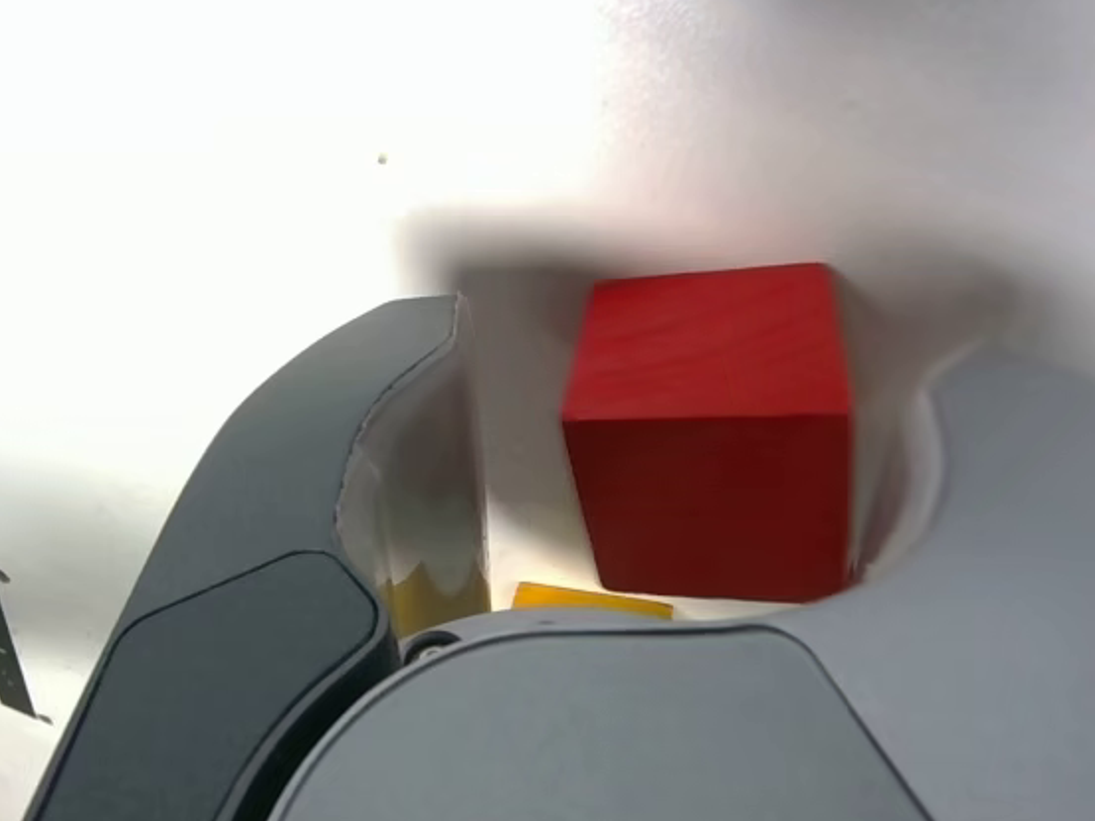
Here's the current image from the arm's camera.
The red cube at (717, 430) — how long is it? Around 5.5 cm, longest side.
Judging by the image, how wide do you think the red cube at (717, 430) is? Roughly 3.9 cm.
